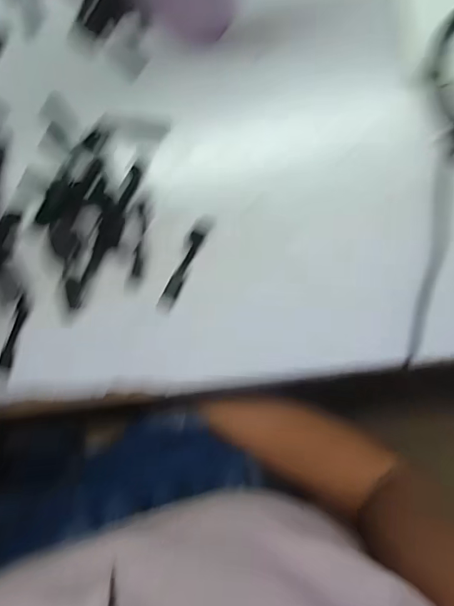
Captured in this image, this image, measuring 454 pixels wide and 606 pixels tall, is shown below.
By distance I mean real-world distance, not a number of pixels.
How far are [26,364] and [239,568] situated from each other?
17.2cm

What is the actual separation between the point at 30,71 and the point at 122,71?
0.06 m

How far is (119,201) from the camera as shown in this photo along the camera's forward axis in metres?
0.27

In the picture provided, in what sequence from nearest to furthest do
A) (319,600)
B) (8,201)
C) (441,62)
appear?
(319,600) < (441,62) < (8,201)

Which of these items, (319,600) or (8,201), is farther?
(8,201)

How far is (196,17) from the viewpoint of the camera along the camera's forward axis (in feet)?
0.83

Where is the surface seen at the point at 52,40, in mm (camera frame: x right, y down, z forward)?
(-114, -171, 261)

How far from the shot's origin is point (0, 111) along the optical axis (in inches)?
10.51

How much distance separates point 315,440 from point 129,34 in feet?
1.12

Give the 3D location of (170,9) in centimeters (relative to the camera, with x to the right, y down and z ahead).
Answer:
(-3.6, -18.4, 25.1)

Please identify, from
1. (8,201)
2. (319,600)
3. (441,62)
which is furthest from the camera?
(8,201)

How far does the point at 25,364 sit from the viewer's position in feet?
0.94

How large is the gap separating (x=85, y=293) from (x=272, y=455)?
220 mm

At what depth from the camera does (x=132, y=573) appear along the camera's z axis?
0.24 m

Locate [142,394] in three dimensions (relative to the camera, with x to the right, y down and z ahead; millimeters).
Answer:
(-53, 55, 280)

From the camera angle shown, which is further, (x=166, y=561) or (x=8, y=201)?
(x=8, y=201)

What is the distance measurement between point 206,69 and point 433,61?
5.31 inches

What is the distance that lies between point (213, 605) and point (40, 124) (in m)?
0.28

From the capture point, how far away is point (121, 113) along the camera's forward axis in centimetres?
26.0

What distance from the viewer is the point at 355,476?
14.66 inches

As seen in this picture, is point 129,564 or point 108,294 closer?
point 129,564

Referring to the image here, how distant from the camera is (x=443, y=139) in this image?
0.819ft

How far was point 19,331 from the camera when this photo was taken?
0.28 m
